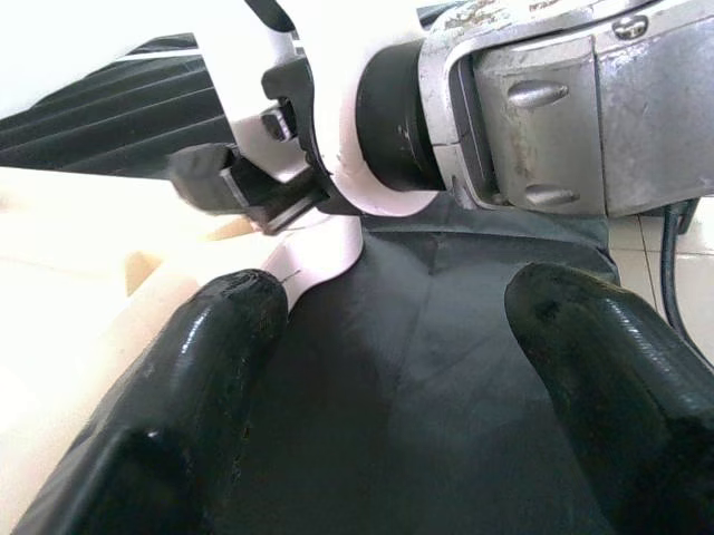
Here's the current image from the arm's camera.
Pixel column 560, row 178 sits 4 inches from the camera.
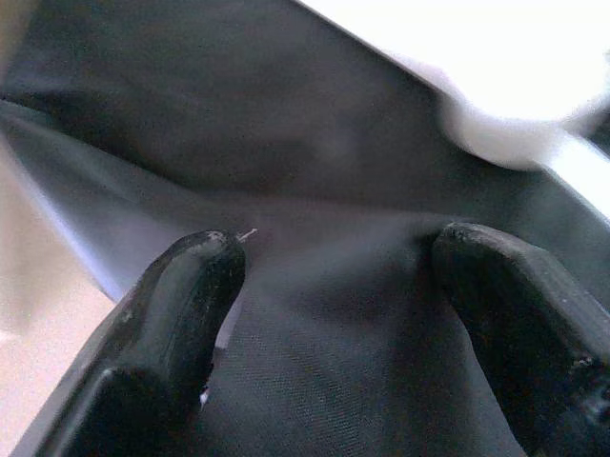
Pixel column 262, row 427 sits 3 inches from the camera.
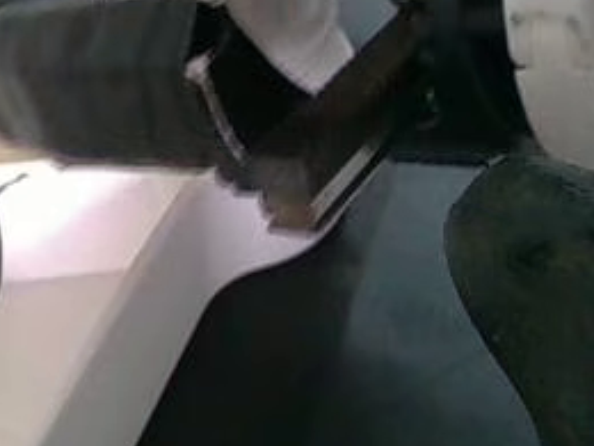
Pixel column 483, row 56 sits 5 inches from the camera.
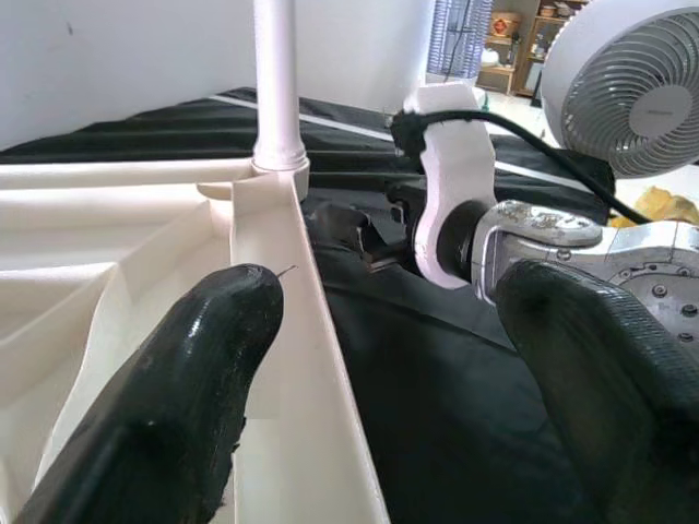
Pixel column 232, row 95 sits 36 inches from the camera.
